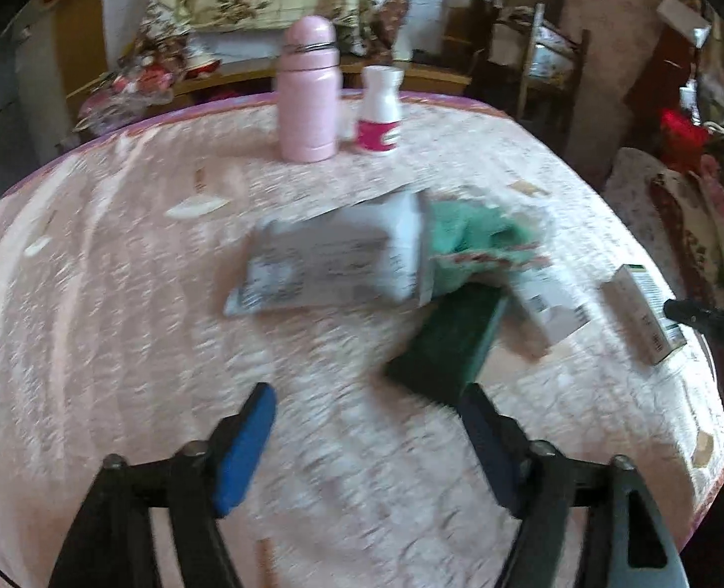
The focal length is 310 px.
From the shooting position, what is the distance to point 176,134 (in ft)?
1.31

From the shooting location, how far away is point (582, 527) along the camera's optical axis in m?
0.11

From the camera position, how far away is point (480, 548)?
110mm

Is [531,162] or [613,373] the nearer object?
[613,373]

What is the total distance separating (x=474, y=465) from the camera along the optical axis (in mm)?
141

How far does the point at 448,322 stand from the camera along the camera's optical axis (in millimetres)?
179

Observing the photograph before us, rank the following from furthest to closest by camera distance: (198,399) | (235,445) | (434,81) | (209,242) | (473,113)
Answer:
(434,81), (473,113), (209,242), (198,399), (235,445)

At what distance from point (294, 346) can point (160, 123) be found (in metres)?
0.58

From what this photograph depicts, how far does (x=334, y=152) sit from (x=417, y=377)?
28.1 cm

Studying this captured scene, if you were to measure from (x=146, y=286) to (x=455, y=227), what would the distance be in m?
0.23

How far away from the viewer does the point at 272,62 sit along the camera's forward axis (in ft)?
3.52

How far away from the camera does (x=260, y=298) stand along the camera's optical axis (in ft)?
0.61

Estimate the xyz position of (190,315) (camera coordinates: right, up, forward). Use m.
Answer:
(-0.119, -0.014, 0.188)

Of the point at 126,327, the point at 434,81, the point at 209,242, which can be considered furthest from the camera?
the point at 434,81

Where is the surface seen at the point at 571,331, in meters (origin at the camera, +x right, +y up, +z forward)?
(0.148, -0.025, 0.178)

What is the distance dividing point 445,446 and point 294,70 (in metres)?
0.33

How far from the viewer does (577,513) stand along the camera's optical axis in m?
0.12

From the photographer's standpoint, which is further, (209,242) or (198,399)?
(209,242)

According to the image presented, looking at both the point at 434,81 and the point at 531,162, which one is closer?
the point at 531,162

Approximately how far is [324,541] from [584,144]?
1.84 meters

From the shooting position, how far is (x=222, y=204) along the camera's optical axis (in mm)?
268

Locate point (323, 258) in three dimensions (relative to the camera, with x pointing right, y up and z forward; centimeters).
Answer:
(-2.2, 2.0, 17.2)

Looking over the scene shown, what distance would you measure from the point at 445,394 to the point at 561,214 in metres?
0.30
